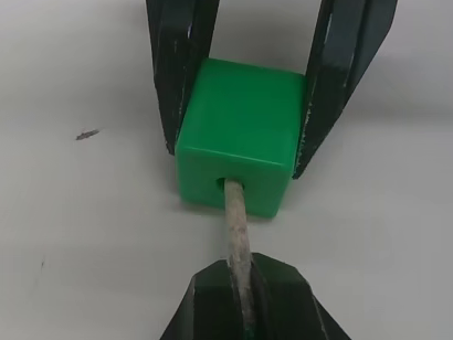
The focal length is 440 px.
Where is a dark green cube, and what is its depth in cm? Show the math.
Position in the image: (242, 131)
Opposite edges: (181, 129), (296, 147)
Apparent span = √((296 - 181)² + (147 - 129)²) = 116 px
Actual span ≈ 2.9 cm
Depth = focal length · actual span / apparent span = 440 · 2.9 / 116 = 11.0 cm
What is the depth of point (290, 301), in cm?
7.1
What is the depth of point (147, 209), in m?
0.132
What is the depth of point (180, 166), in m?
0.114
